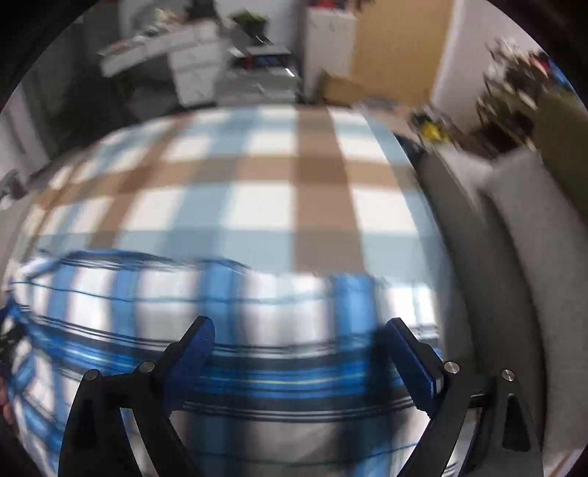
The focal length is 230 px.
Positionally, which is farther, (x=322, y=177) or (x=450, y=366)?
(x=322, y=177)

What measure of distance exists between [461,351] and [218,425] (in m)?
0.167

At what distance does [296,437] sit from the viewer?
9.4cm

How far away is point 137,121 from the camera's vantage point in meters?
1.105

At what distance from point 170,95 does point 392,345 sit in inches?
66.12

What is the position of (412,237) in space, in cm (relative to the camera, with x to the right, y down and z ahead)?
(9.1, -1.3, 17.0)

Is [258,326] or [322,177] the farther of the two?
[322,177]

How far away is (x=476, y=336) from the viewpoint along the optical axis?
5.02 inches

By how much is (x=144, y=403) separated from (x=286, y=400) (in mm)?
82

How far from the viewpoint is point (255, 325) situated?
0.129 metres

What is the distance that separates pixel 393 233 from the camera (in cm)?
17.1

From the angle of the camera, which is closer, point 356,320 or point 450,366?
point 450,366

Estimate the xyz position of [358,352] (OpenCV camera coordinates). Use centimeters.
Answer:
(3.4, 5.9, 12.2)

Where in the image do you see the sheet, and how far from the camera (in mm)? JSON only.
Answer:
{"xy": [257, 202], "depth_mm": 187}

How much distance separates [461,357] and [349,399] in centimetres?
8.8

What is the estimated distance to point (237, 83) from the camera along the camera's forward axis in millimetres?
873

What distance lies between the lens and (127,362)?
10.5 centimetres

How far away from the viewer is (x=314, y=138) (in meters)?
0.253
